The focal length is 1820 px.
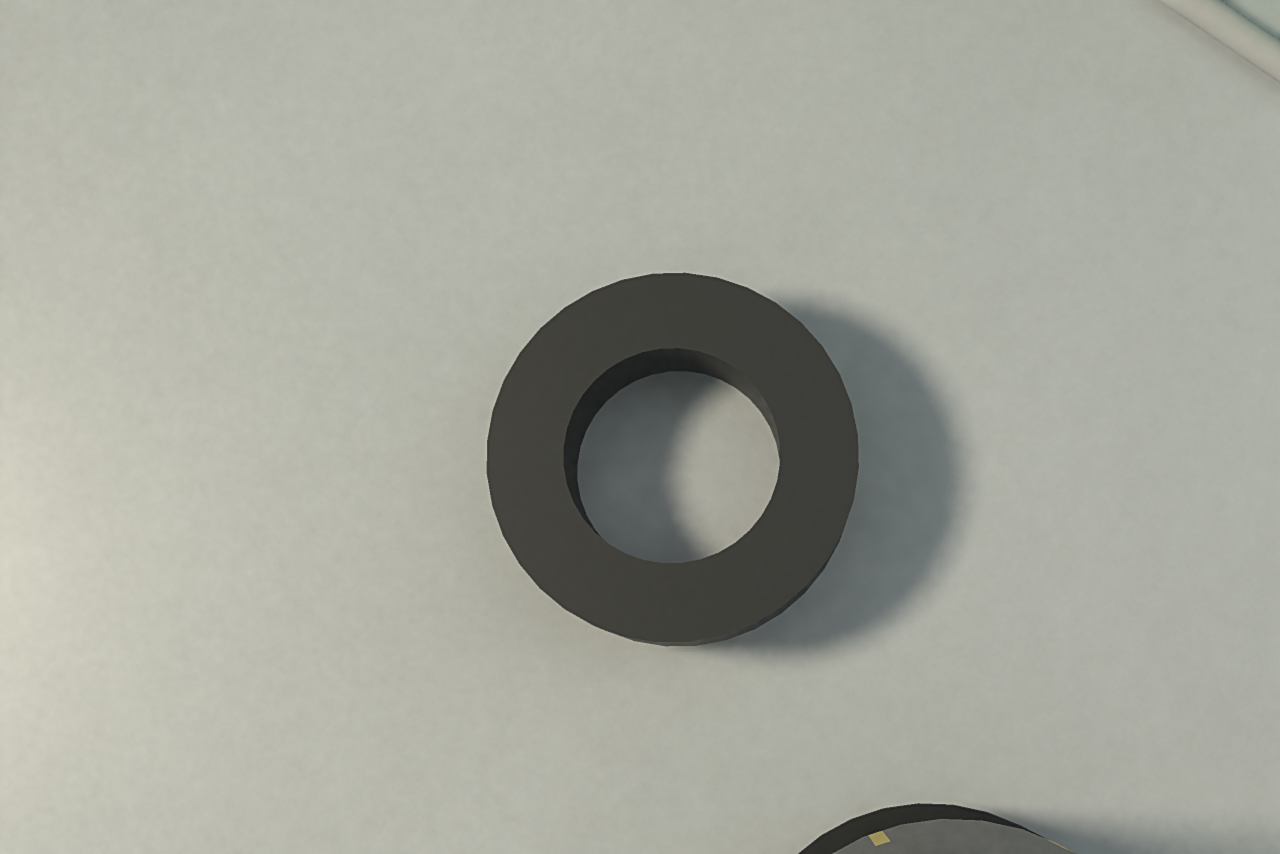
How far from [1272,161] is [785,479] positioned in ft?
0.312

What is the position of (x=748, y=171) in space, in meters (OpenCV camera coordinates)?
(0.017, -0.041, 0.292)

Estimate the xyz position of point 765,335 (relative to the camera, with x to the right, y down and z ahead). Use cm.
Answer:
(1.9, -1.4, 26.9)

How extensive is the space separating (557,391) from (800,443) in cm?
3.7

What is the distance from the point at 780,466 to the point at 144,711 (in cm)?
10.8

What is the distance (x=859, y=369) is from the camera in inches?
11.27

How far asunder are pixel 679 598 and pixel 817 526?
2.3cm

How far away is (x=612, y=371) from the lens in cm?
27.3

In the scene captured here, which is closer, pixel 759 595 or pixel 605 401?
pixel 759 595

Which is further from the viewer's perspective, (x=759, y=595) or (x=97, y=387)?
(x=97, y=387)

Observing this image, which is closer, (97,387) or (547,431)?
(547,431)

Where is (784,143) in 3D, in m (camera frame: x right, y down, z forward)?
(0.023, -0.046, 0.293)

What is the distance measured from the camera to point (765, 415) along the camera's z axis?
0.923 ft

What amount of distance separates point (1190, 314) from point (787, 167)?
0.221ft

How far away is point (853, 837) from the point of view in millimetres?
244

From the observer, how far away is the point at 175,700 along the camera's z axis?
28.7 cm

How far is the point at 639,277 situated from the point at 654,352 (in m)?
0.011

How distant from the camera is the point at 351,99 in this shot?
299mm

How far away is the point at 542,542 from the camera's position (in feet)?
0.875

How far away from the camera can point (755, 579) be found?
0.864 ft

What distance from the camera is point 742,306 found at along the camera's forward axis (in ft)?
0.885
